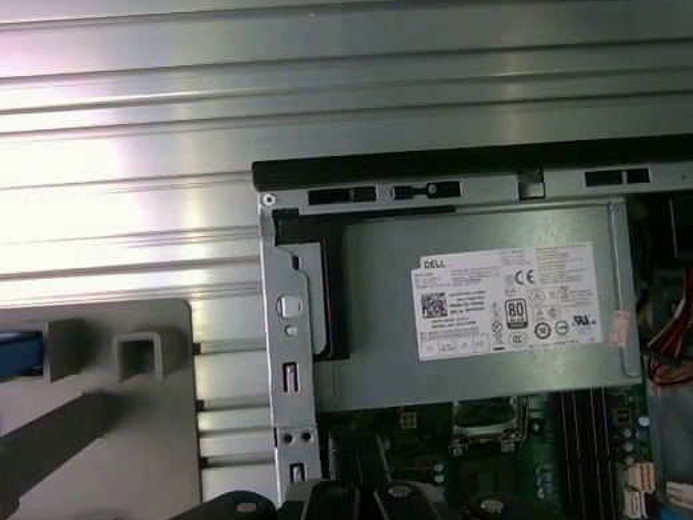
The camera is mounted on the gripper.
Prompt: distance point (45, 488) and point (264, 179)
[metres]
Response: 0.293 m.

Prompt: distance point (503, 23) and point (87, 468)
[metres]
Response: 0.434 m.

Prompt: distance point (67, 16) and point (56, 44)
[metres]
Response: 0.022 m.

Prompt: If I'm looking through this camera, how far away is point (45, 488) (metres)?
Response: 0.347 m.

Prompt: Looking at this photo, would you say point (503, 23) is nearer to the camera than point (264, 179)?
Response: No.

